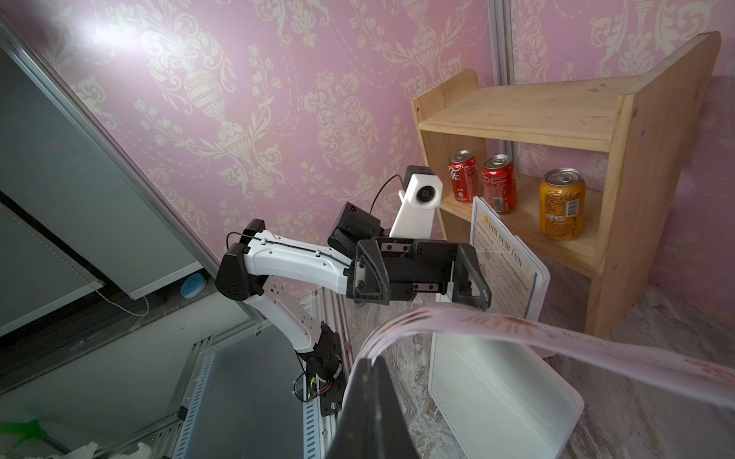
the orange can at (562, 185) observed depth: 426 millimetres
